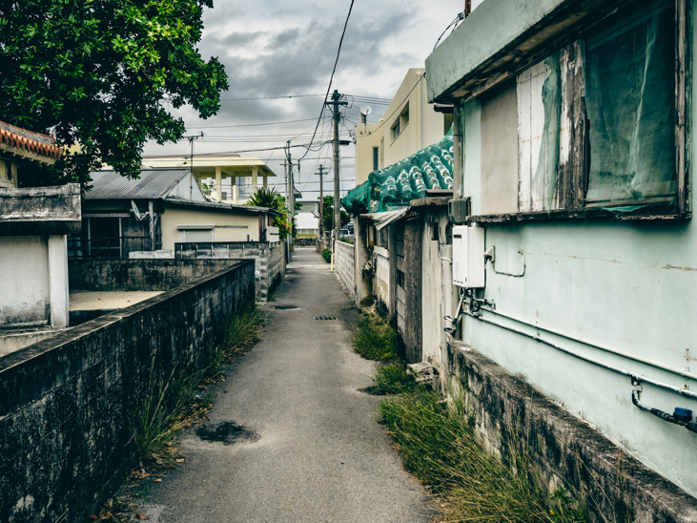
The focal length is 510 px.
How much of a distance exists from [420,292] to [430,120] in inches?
435

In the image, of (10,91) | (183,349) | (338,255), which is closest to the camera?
(183,349)

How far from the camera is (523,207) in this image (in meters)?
4.28

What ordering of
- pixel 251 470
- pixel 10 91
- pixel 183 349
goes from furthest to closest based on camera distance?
pixel 10 91 > pixel 183 349 > pixel 251 470

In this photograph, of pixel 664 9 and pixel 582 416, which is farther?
pixel 582 416

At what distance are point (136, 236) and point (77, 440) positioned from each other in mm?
16878

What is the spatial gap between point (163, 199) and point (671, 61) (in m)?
17.8

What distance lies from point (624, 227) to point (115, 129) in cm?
997

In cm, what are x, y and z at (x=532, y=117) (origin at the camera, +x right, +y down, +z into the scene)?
(142, -112, 419)

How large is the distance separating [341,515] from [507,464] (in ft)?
4.18

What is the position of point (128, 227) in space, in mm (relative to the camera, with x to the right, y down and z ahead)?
(-8413, -1287, 18650)

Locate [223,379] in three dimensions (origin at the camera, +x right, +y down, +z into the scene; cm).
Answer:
(-178, 167, 701)

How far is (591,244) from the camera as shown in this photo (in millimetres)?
3429

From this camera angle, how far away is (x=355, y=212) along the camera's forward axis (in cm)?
1183

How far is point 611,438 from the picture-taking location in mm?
3186

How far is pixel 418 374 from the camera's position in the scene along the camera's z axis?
21.0 feet

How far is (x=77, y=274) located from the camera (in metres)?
11.8

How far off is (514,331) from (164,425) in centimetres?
338

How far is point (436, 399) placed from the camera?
214 inches

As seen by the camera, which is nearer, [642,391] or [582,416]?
[642,391]

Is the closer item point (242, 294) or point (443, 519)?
point (443, 519)

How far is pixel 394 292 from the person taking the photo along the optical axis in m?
9.26

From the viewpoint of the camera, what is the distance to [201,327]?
22.8ft
